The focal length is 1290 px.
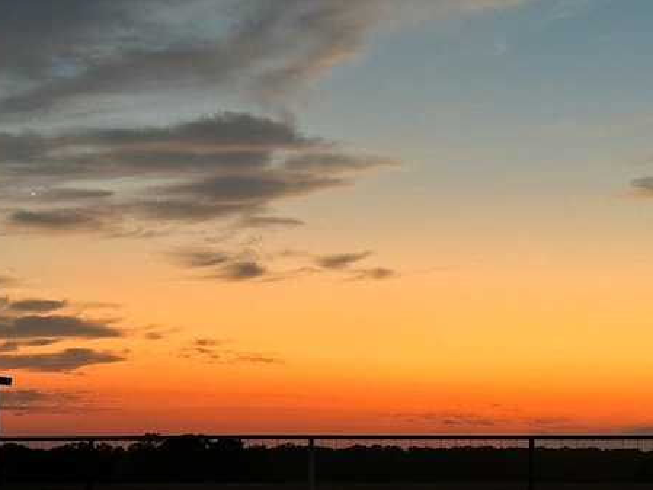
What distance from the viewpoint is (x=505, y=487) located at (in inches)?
1165

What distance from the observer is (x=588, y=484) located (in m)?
30.4

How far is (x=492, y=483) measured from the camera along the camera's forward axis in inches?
1192

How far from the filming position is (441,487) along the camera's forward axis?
26.7 meters
